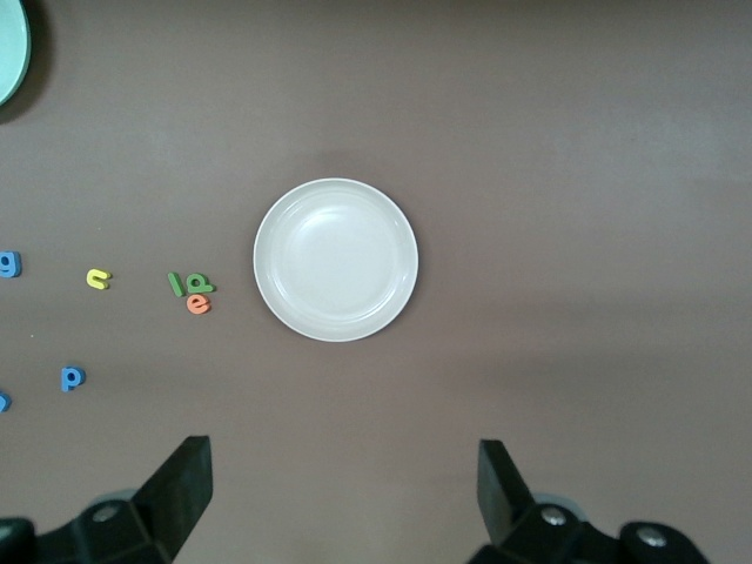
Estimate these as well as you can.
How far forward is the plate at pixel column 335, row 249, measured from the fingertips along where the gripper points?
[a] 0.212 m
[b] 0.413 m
[b]
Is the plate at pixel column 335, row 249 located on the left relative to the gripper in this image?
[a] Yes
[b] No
[a]
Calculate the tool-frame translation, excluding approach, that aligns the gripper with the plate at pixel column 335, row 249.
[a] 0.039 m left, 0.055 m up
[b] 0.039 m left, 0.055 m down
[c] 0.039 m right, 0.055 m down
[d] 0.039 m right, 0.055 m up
[a]
